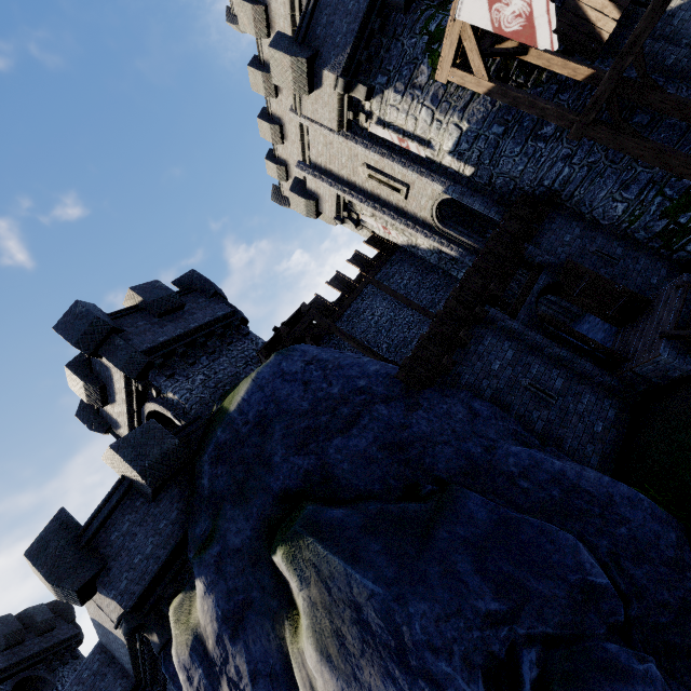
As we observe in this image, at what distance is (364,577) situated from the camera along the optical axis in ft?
18.0

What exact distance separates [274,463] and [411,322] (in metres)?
12.0

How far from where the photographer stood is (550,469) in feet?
23.6

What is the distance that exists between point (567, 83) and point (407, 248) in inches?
375

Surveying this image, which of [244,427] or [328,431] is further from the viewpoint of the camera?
[244,427]

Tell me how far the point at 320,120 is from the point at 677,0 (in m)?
12.3

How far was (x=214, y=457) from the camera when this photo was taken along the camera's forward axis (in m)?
9.68

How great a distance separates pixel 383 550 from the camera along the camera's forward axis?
5871 millimetres

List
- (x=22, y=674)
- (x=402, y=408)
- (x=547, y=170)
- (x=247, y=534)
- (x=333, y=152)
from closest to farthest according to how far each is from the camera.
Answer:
1. (x=247, y=534)
2. (x=402, y=408)
3. (x=547, y=170)
4. (x=333, y=152)
5. (x=22, y=674)

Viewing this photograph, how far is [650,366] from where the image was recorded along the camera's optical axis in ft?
28.8

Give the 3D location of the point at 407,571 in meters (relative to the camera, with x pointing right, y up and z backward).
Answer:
(0.99, -3.60, -5.50)

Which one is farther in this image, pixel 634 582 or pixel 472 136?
pixel 472 136

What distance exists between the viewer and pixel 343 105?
48.0 feet

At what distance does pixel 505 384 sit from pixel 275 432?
6464 mm

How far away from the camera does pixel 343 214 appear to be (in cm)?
1978

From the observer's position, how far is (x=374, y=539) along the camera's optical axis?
607 centimetres

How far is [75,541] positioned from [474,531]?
1076 cm

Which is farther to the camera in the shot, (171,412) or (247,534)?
(171,412)

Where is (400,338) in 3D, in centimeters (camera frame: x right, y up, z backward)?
(285, 37, -1806)

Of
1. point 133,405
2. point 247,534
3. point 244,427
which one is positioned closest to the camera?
point 247,534

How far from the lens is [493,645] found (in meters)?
4.64

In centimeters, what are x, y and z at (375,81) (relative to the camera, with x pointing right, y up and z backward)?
(118, 1050, -1374)

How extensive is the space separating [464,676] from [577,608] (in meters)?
1.88
